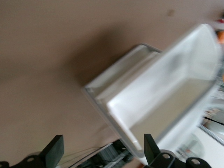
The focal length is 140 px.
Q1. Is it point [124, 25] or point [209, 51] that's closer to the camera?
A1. Point [209, 51]

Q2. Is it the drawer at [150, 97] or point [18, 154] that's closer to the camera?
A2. The drawer at [150, 97]

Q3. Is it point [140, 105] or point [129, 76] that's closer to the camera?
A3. Point [140, 105]

